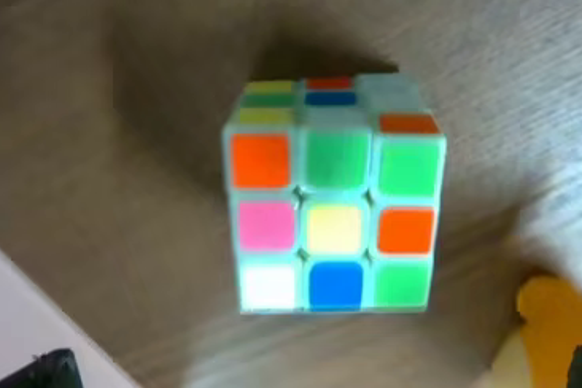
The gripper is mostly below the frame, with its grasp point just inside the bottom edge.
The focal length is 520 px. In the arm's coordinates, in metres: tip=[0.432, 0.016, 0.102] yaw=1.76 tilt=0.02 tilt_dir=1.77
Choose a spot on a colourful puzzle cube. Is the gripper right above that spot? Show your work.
Colourful puzzle cube: pixel (336, 142)
Going straight down, the gripper lands at: (309, 241)
Error right in the image ≈ 0.006 m
Error up in the image ≈ 0.028 m
Image right, in the arm's axes = (cos(yaw), sin(yaw)) = (cos(1.76), sin(1.76)) = (-0.188, 0.982)
Image up, in the arm's axes = (-sin(yaw), cos(yaw)) = (-0.982, -0.188)
Move = error right * image right + error up * image up = 0.006 * (-0.188, 0.982) + 0.028 * (-0.982, -0.188) = (-0.029, 0.001) m
Goal = tip + move = (0.432, 0.016) + (-0.029, 0.001) = (0.403, 0.017) m
Length of the move = sqrt((-0.029)^2 + 0.001^2) = 0.029 m
Lined up (within 0.02 m)? 0.029 >= 0.02, so no
